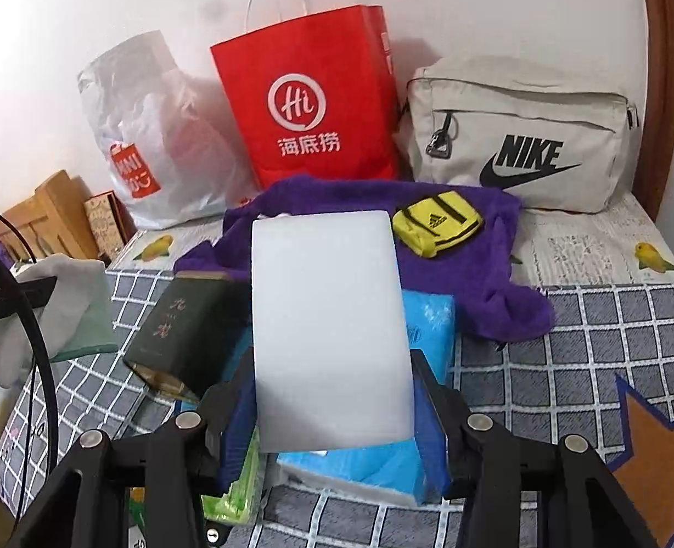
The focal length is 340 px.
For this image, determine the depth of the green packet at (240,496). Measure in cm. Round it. Around 19 centimeters.
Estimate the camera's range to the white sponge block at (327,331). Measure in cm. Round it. Approximately 10 centimeters.
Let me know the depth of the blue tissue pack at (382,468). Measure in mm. Maybe 166 millimeters.
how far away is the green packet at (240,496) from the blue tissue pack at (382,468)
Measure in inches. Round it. It's about 4 inches.
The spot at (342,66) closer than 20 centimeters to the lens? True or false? false
